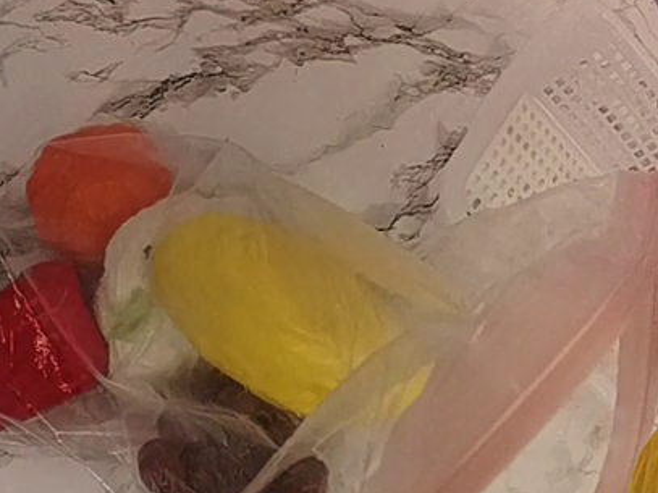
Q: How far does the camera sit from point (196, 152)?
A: 13 inches
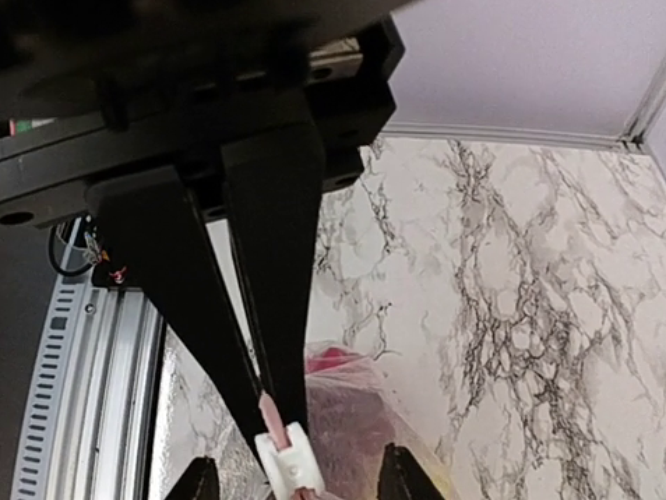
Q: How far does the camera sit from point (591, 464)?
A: 16 inches
